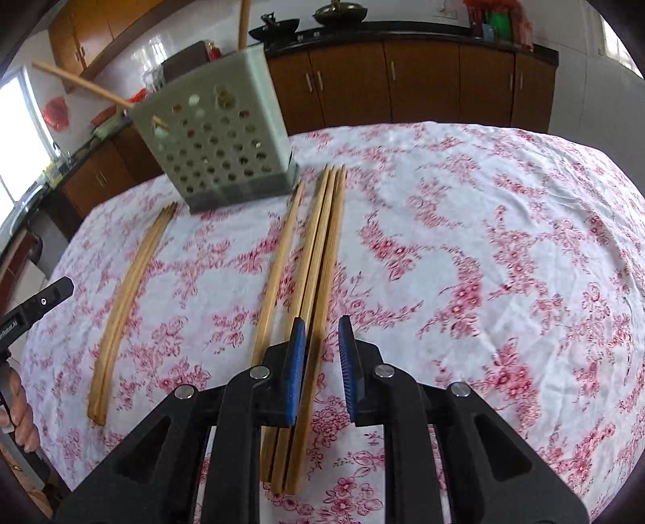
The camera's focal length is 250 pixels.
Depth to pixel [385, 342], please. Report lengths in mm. 132
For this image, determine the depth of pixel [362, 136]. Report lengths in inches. 12
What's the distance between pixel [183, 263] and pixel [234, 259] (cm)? 6
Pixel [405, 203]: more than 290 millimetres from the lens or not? Nope.
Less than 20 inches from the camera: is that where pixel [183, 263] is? Yep.
